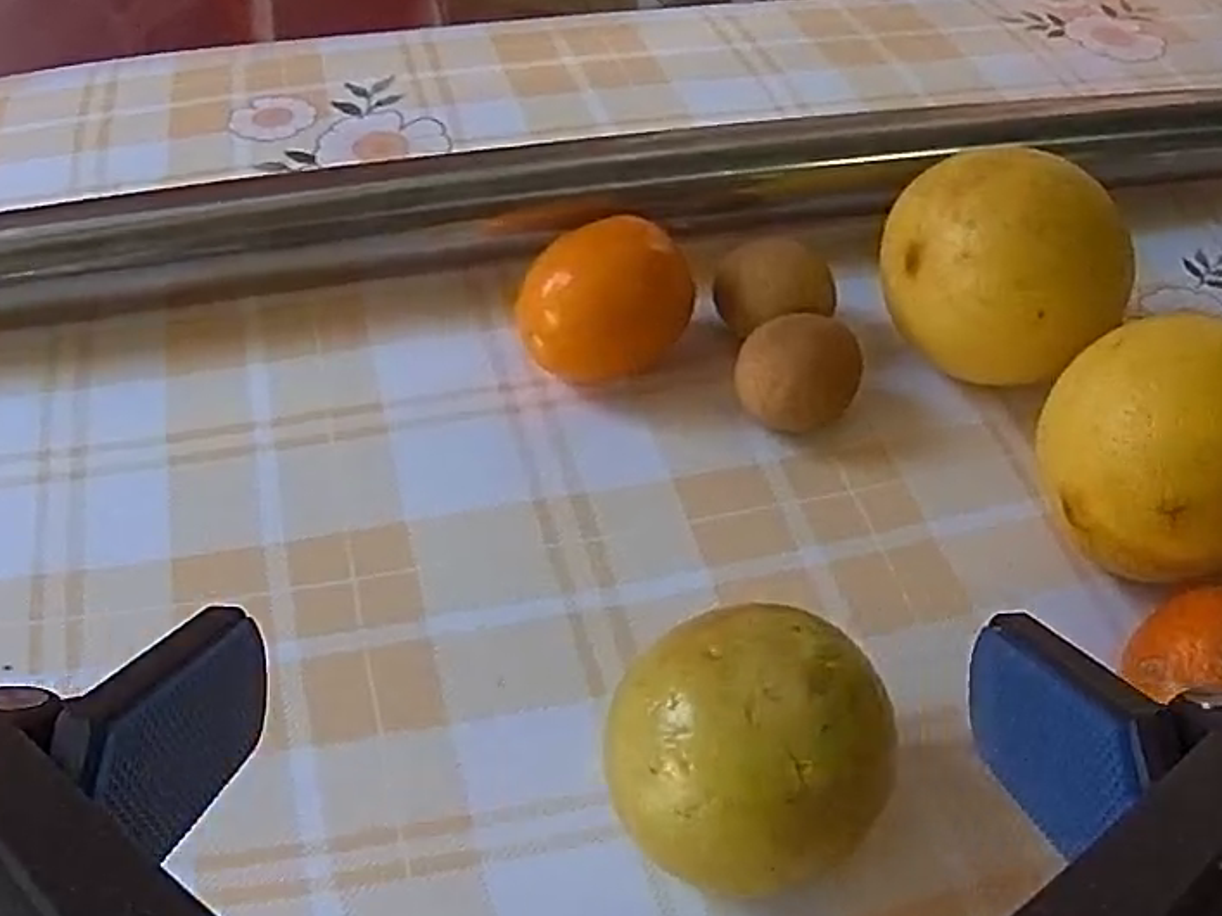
Which side of the photo, top or bottom, should a crop start from so that the yellow-green round fruit located at 756,725 disappears before the small brownish-yellow fruit located at 794,374? bottom
If someone denied that the small brownish-yellow fruit located at 794,374 is nearer the camera than the yellow-green round fruit located at 756,725, would they be right or wrong? right
Working up from the photo's lower edge, would the yellow-green round fruit located at 756,725 be met sooner than the small brownish-yellow fruit located at 794,374? yes
If a ripple spread out evenly in all directions from the camera, which object would it pass first, the yellow-green round fruit located at 756,725 or the small brownish-yellow fruit located at 794,374? the yellow-green round fruit
